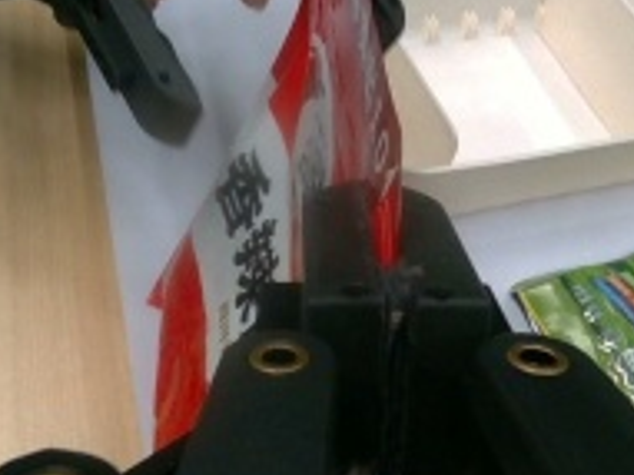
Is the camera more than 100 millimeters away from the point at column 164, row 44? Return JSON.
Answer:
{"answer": true}
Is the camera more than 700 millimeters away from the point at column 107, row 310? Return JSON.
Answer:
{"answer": false}
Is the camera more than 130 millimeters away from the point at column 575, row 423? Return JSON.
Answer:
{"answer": false}
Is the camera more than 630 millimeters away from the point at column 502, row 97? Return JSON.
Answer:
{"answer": false}
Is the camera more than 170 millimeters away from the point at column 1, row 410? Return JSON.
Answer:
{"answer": true}
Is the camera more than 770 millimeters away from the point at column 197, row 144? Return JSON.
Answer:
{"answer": false}
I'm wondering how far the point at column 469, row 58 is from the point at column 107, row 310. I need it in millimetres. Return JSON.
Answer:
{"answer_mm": 249}
